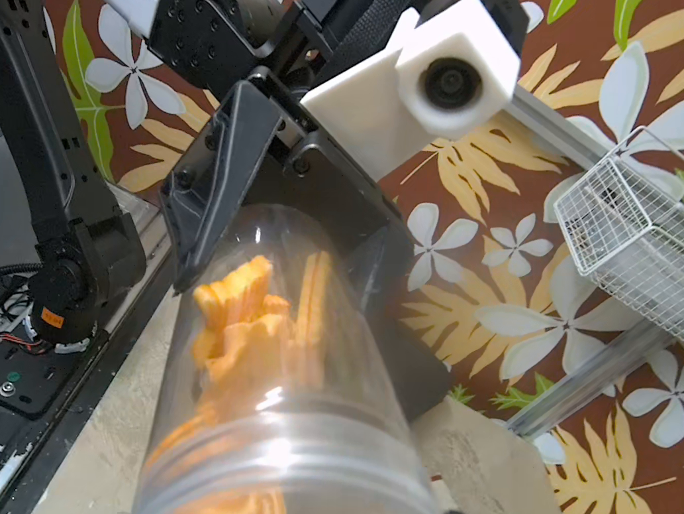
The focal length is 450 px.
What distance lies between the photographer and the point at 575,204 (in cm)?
63.0

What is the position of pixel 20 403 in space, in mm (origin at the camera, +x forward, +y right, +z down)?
(362, -296, 125)

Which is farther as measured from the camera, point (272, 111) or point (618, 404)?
point (618, 404)

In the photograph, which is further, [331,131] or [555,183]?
[555,183]

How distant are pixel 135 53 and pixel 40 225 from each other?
0.339 metres

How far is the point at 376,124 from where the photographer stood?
0.648 ft

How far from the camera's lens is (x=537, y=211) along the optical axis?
70.3cm

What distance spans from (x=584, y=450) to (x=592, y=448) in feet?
0.054

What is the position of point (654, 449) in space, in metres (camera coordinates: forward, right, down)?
(0.707, 0.446, 0.264)

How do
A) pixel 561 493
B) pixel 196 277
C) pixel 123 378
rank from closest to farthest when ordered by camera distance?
1. pixel 196 277
2. pixel 123 378
3. pixel 561 493

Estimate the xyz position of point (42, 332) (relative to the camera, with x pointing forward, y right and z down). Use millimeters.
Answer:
(403, -302, 70)

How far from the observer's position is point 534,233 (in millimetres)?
721

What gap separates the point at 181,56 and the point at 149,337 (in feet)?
1.154

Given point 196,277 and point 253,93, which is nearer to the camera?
point 196,277

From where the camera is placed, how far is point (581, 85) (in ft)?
2.028

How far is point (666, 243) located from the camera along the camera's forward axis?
0.684m

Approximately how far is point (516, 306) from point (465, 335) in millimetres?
95

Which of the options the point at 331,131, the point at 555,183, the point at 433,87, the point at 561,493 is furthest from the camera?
the point at 561,493

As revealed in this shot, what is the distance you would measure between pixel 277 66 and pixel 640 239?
0.446 meters

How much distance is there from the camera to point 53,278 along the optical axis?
0.364 metres

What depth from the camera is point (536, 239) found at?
0.724 metres

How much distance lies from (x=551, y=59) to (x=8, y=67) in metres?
0.585

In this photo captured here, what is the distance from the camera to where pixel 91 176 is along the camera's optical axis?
0.370 meters
